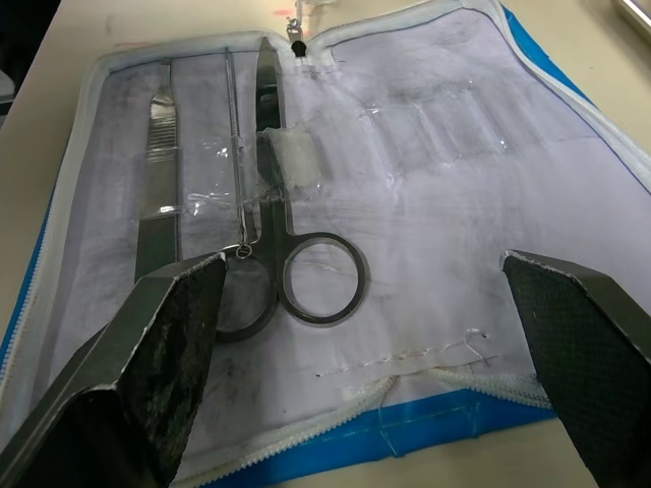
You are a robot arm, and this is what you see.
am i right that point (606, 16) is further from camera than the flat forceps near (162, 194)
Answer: yes
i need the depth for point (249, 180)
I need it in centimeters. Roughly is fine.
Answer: 12 cm
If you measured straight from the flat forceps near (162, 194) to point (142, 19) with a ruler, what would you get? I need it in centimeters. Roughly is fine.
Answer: 14 cm
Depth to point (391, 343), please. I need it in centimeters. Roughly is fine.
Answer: 9 cm
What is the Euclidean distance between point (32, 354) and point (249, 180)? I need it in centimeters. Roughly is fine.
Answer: 7 cm
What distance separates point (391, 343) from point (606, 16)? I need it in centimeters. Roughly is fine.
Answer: 19 cm
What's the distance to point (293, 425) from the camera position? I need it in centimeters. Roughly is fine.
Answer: 8 cm
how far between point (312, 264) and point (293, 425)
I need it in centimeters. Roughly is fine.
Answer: 4 cm
